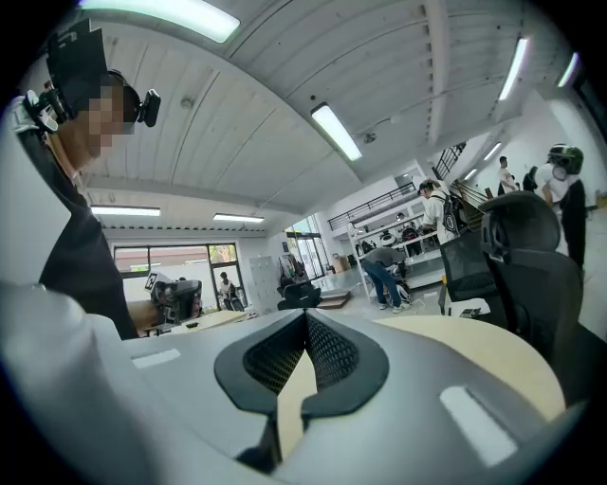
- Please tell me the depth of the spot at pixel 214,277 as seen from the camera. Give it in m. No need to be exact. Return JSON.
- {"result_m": 3.8}
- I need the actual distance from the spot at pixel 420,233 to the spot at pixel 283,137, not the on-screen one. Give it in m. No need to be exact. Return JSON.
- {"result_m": 2.9}
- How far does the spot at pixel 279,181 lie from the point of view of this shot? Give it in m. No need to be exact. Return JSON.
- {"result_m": 2.7}
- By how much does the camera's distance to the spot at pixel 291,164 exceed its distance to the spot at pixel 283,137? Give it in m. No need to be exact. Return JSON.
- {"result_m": 0.6}
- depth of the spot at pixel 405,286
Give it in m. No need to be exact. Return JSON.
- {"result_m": 2.1}
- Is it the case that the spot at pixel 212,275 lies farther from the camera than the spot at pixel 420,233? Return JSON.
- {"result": true}
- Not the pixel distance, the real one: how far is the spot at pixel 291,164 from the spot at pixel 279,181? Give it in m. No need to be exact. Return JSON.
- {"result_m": 0.5}
